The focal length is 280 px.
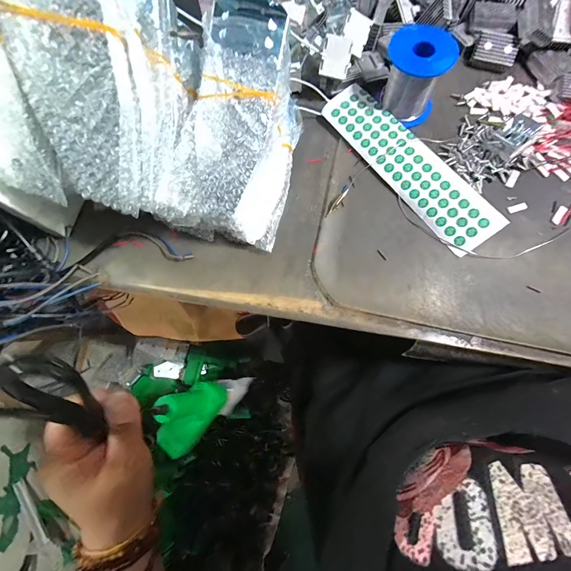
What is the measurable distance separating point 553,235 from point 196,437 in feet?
1.727

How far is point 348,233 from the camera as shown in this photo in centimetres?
28.7

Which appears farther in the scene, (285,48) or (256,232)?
(256,232)

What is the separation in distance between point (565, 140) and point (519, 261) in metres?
0.162

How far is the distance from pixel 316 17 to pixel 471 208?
0.288 meters

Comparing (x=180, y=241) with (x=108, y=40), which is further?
(x=180, y=241)

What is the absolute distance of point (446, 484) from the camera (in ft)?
0.556

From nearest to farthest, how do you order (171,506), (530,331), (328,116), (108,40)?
(108,40)
(530,331)
(328,116)
(171,506)

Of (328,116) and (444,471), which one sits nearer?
(444,471)

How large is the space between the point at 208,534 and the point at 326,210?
897 mm

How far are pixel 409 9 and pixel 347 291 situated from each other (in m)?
0.370

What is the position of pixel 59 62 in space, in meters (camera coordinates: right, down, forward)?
(-0.131, -0.129, 0.161)

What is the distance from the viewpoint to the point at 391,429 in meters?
0.291

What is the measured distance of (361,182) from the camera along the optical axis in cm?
30.5

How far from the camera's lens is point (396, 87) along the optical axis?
0.959 ft

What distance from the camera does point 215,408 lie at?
45.2cm

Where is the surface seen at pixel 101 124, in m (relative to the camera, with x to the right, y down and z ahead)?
(-0.118, -0.103, 0.178)

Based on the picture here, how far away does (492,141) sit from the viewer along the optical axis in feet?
0.959

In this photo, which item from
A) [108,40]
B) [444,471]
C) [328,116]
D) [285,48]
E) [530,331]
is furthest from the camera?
[328,116]

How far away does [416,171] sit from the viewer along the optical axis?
287mm

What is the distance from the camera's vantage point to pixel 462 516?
15.7 centimetres

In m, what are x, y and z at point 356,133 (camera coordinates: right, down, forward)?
(0.078, -0.168, 0.307)

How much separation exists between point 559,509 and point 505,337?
13.7cm
